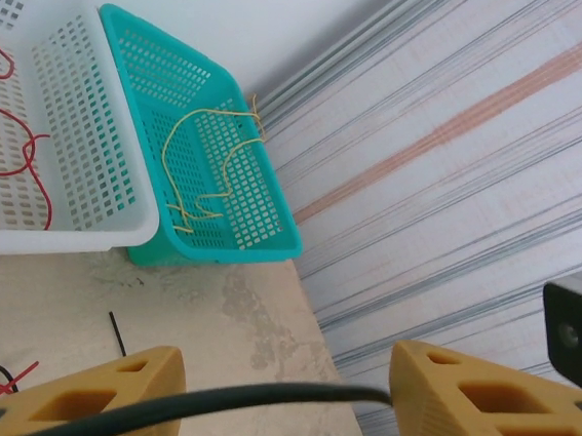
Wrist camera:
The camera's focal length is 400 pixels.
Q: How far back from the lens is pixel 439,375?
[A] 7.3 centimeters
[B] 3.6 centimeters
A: A
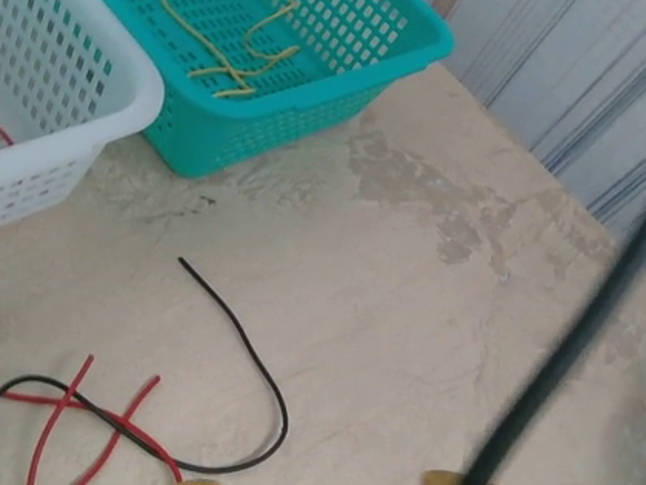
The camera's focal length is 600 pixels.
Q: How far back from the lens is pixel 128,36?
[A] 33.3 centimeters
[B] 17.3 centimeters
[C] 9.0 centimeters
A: A
